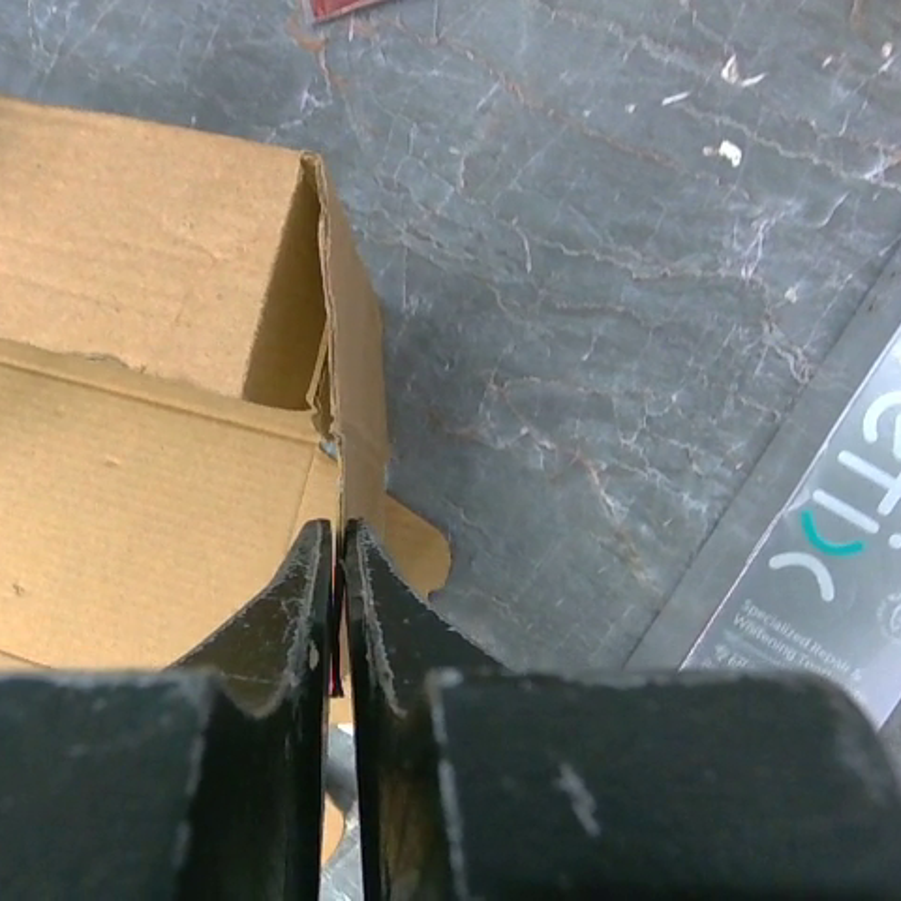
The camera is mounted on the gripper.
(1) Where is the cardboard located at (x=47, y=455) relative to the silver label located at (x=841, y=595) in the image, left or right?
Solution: Left.
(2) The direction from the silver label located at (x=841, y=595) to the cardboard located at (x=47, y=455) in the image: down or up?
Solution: Up.
